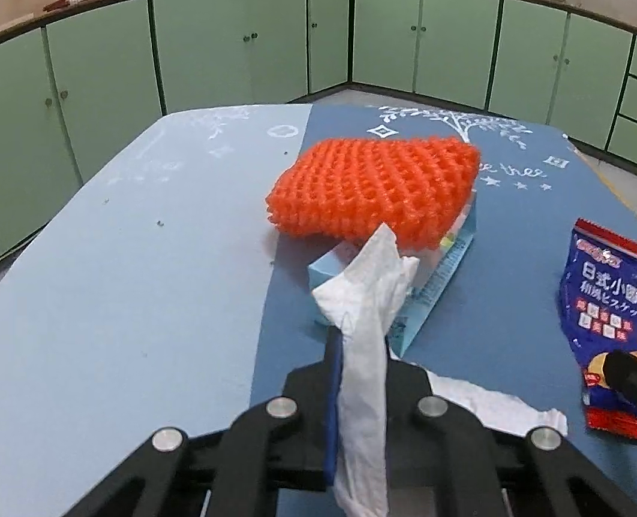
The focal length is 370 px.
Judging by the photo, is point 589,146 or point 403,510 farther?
point 589,146

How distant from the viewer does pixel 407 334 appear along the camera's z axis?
6.59 inches

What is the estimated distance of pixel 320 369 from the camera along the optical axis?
0.089 m

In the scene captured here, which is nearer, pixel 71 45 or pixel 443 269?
pixel 443 269

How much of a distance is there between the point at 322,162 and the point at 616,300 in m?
0.195

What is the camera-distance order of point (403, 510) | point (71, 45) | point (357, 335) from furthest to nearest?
point (71, 45), point (357, 335), point (403, 510)

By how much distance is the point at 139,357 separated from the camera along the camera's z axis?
0.553 ft

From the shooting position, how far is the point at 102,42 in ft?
3.247

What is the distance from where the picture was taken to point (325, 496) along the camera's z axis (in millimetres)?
117

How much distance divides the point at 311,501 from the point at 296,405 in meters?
0.071

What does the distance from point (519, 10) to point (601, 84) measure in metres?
0.583

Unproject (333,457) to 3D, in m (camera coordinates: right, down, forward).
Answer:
(0.002, 0.039, 0.064)

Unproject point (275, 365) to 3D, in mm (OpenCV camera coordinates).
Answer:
(-21, 49, 165)

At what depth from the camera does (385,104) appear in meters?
2.039

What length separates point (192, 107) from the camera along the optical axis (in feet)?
4.760

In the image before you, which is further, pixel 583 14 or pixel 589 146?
pixel 589 146

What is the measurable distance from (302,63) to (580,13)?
1552 millimetres

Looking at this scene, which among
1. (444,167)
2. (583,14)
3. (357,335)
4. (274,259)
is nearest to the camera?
(357,335)

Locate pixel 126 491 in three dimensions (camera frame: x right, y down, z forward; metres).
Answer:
(-0.036, 0.042, 0.051)

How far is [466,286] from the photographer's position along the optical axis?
19.7 cm

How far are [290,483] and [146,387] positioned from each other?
12.2cm

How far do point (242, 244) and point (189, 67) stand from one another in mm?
1454

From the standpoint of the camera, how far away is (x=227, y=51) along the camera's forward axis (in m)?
1.444
